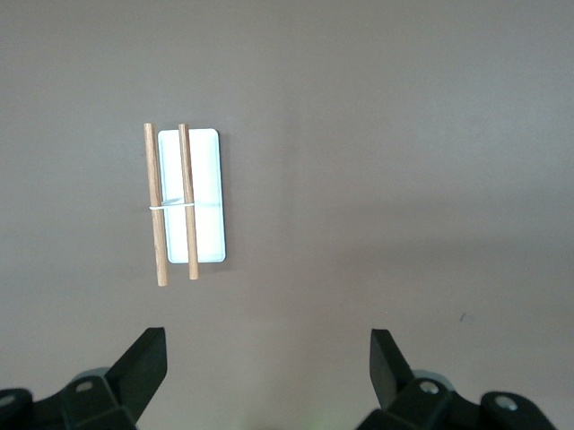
Question: Work out how far the surface at (226, 93) is from the camera's viewpoint. I need it in millimeters. A rough figure will do. Leave out the unit.
Answer: 610

Question: camera to the surface at (306, 245) distance pls
I need it in millimeters. A rough figure will do. Leave out the unit.
Answer: 645

Question: What depth would a depth sensor at the camera report for the surface at (73, 339)? I need it in millimeters. A rough figure will do. Leave out the unit.
Answer: 676

